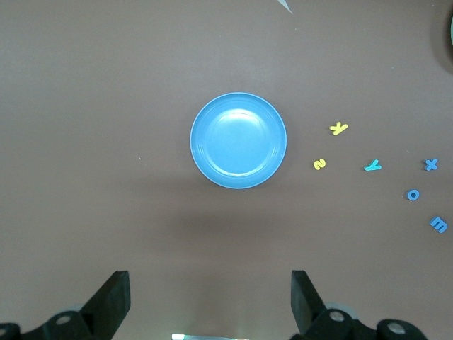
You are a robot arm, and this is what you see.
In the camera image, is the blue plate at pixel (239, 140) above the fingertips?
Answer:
yes
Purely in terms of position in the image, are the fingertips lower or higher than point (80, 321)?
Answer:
higher
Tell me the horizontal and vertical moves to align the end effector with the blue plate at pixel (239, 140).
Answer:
right: 3.2 cm and up: 9.4 cm
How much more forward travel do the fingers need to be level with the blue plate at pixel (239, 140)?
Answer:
42.4 cm
